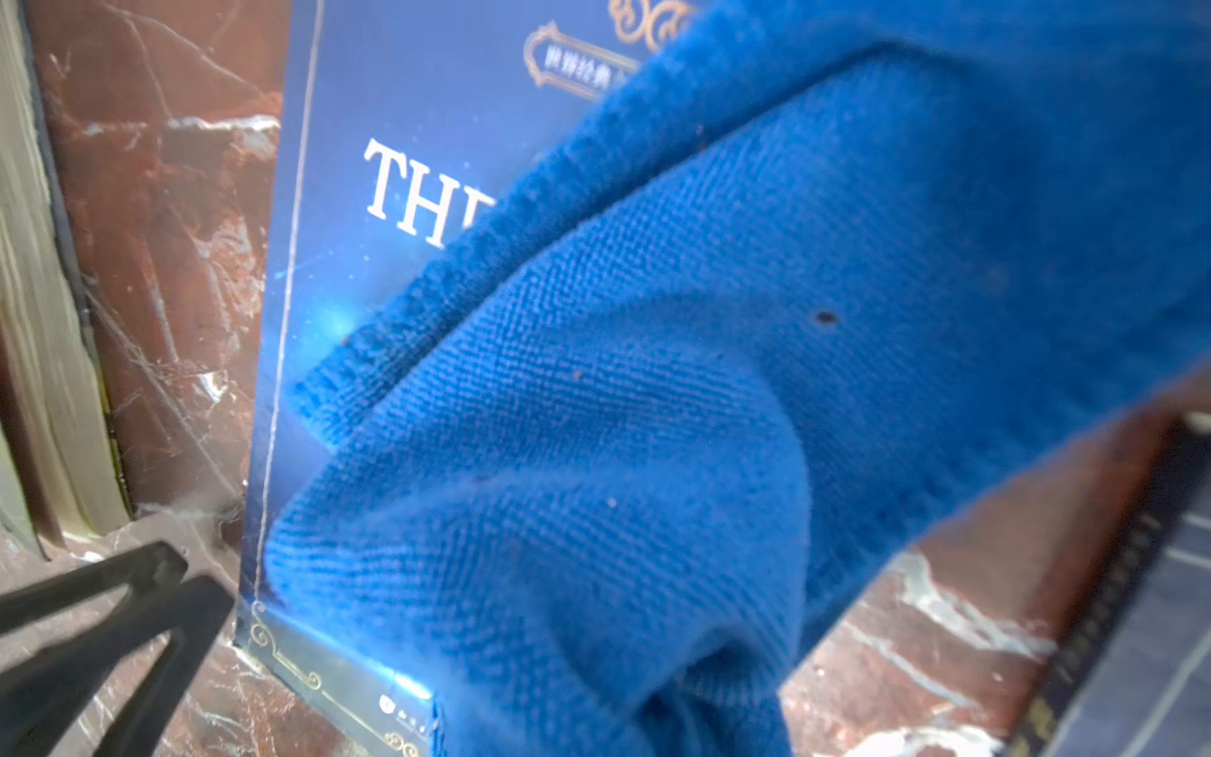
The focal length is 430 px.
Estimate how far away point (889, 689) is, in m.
0.088
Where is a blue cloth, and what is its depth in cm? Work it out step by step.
Location: (851, 261)
Opposite edges: (579, 130), (948, 514)
Size in the image = sqrt((948 - 579)^2 + (514 - 130)^2) = 533 px
Physical size ≈ 8.9 cm
Distance = focal length * physical size / size in the image = 430 * 8.9 / 533 = 7.2 cm
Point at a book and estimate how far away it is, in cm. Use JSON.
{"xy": [435, 96], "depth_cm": 8.5}
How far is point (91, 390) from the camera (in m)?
0.156
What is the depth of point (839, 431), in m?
0.075
